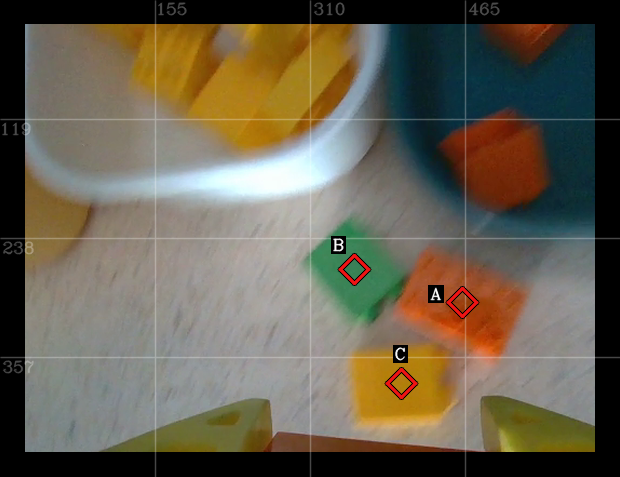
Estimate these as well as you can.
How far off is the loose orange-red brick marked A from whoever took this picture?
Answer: The camera is 17.6 centimetres from the loose orange-red brick marked A.
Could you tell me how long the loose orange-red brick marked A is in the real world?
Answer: Approximately 4.7 centimetres.
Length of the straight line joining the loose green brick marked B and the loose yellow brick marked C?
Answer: Estimated: 5.4 centimetres.
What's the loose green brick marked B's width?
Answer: Around 4.0 centimetres, I'd say.
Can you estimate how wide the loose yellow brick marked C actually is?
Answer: 4.4 centimetres wide.
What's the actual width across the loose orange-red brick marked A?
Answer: About 3.3 centimetres across.
